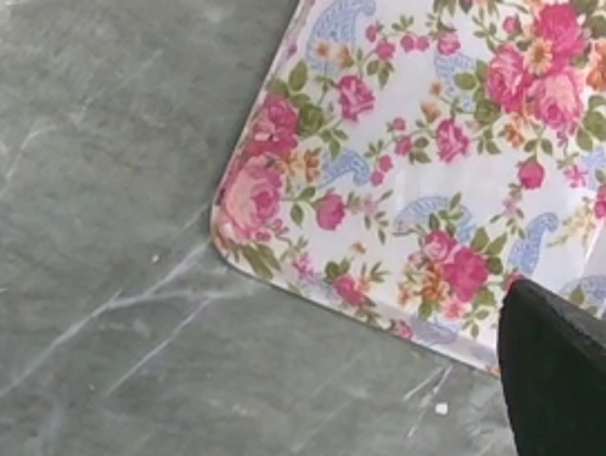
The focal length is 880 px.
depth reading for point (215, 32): 35.1 cm
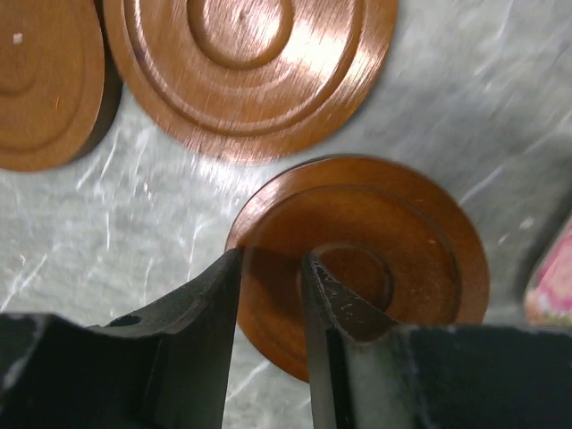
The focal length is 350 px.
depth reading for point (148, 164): 16.2 cm
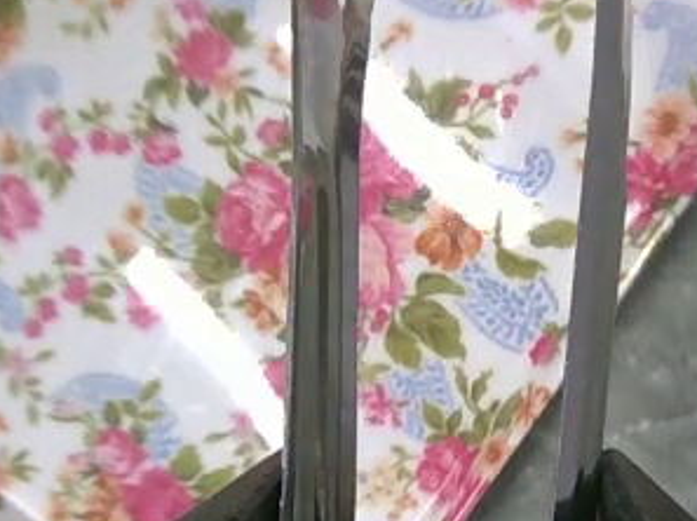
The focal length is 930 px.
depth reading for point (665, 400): 24.4 cm
